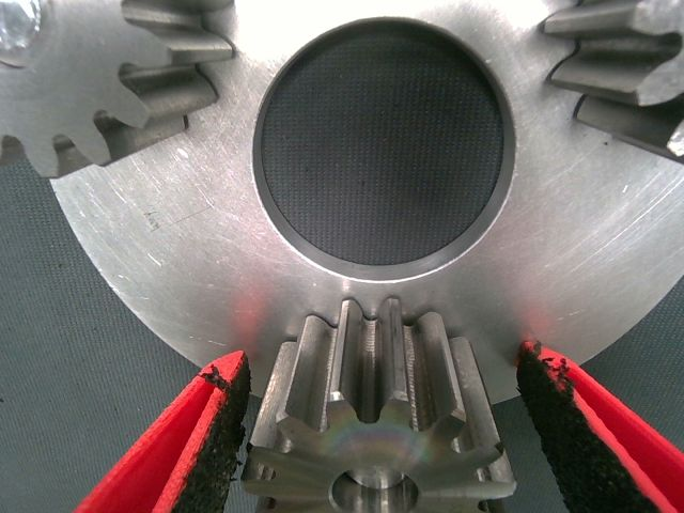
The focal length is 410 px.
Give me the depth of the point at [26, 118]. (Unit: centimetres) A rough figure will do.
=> 5cm or so.
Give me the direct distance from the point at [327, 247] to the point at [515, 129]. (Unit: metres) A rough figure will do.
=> That's roughly 0.04m.
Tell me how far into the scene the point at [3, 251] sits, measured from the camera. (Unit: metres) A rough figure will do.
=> About 0.10m from the camera.
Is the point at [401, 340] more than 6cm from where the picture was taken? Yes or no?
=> yes
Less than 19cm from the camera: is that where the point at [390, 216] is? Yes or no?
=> yes
